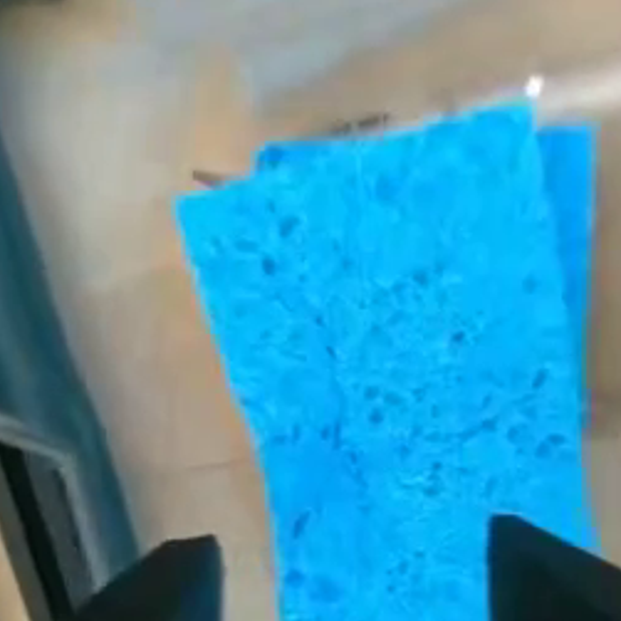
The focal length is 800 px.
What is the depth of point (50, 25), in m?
0.18
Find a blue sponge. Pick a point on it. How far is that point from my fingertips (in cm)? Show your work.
Where the fingertips would meet: at (345, 547), depth: about 11.0 cm
Blue sponge: at (402, 387), depth: about 14.2 cm
Forward = object depth - fingertip depth = 14.2 - 11.0 = 3.2 cm
Right of the fingertips: about 1.3 cm
Down from the fingertips: about -2.3 cm
Straight-line distance = sqrt(forward^2 + right^2 + down^2) = sqrt(3.2^2 + 1.3^2 + (-2.3)^2) = 4.1 cm
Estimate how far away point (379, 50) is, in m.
0.16
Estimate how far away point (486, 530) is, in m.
0.15
